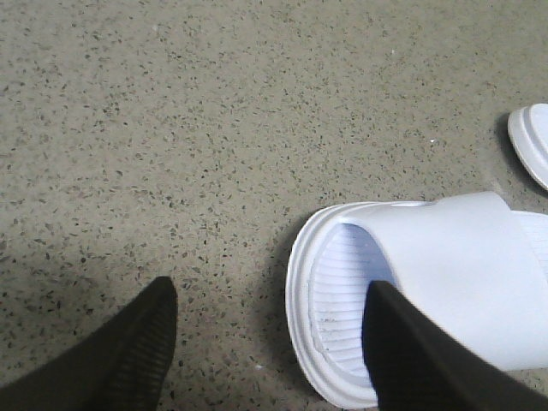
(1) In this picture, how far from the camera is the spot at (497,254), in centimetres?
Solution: 20.4 cm
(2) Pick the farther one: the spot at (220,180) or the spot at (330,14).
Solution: the spot at (330,14)
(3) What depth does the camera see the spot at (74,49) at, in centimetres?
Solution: 22.3 cm
